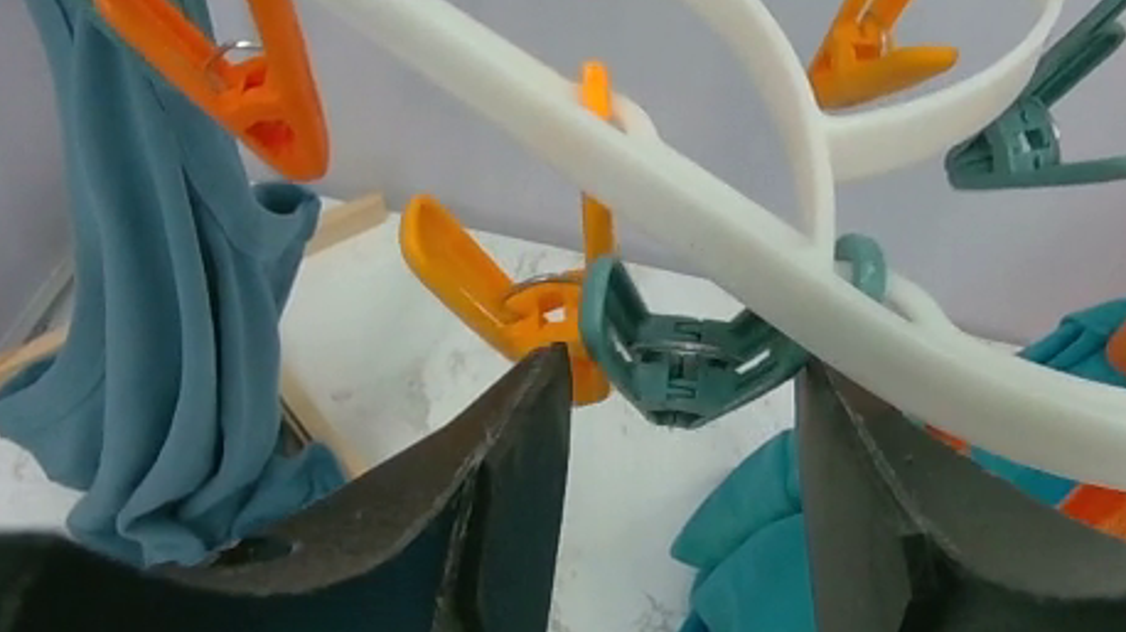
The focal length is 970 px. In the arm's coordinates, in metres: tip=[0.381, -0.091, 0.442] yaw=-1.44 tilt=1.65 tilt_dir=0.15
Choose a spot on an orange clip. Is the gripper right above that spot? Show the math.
Orange clip: at (859, 65)
Going straight down, the gripper lands at: (679, 368)
Gap right in the image ≈ 0.043 m
Gap up in the image ≈ 0.099 m
Image right, in the arm's axes = (cos(yaw), sin(yaw)) = (cos(-1.44), sin(-1.44)) = (0.130, -0.991)
Image up, in the arm's axes = (-sin(yaw), cos(yaw)) = (0.991, 0.130)
Move = gap right * image right + gap up * image up = 0.043 * (0.130, -0.991) + 0.099 * (0.991, 0.130) = (0.104, -0.030) m
New position = tip + move = (0.381, -0.091) + (0.104, -0.030) = (0.485, -0.121) m
Distance to move = sqrt(0.104^2 + (-0.030)^2) = 0.108 m
Lined up (within 0.02 m)? 0.108 >= 0.02, so no
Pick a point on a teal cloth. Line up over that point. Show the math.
Teal cloth: at (148, 416)
Going straight down, the gripper lands at: (679, 368)
Gap right in the image ≈ -0.170 m
Gap up in the image ≈ 0.127 m, after correcting for the viewing angle (in raw pixels, the point is below the landing spot)
Image right, in the arm's axes = (cos(yaw), sin(yaw)) = (cos(-1.44), sin(-1.44)) = (0.130, -0.991)
Image up, in the arm's axes = (-sin(yaw), cos(yaw)) = (0.991, 0.130)
Move = gap right * image right + gap up * image up = -0.170 * (0.130, -0.991) + 0.127 * (0.991, 0.130) = (0.104, 0.185) m
New position = tip + move = (0.381, -0.091) + (0.104, 0.185) = (0.485, 0.094) m
Distance to move = sqrt(0.104^2 + 0.185^2) = 0.212 m
Lined up before the move (within 0.02 m)? 0.212 >= 0.02, so no
